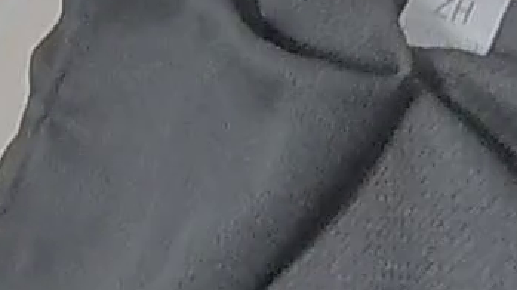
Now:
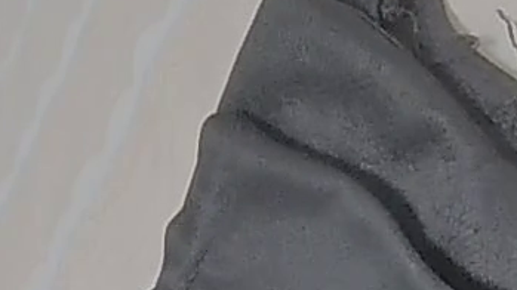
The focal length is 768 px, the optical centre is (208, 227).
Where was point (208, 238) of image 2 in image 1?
[67, 60]
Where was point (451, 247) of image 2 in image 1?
[282, 22]
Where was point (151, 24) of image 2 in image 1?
out of view
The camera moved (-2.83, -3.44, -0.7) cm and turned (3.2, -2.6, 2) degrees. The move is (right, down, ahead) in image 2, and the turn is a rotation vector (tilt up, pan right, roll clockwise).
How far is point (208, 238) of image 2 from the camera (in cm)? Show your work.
In image 1: (67, 60)
Lens distortion: small
Without the rotation = (67, 60) rotated by (-3.2, 2.6, -2) degrees = (99, 110)
Parallax in y = 110 − 238 = -128 px
Pixels from centre = 110 − 227 = -117 px
Depth = (focal length × move down − pixels from centre × move ahead) ÷ parallax = (768 × (-3.44) − (-117) × (-0.7)) ÷ (-128) = (-2641.92 − 81.9) ÷ (-128) = -2723.82 ÷ (-128) = 21.3 cm
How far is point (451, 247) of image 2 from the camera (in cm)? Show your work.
In image 1: (282, 22)
Lens distortion: too large to triangulate
Depth by eye ≈ 15.1 cm
